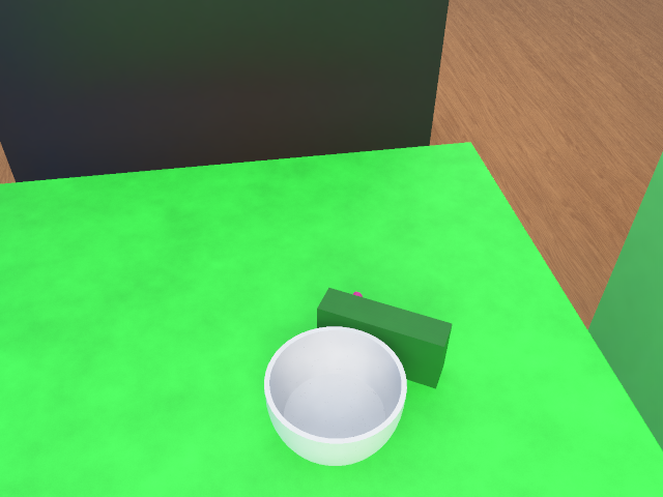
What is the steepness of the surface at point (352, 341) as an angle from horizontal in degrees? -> 88
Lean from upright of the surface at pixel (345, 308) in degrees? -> 90
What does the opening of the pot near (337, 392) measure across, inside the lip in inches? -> 4.1
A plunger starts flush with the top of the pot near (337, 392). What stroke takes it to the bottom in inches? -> 1.9
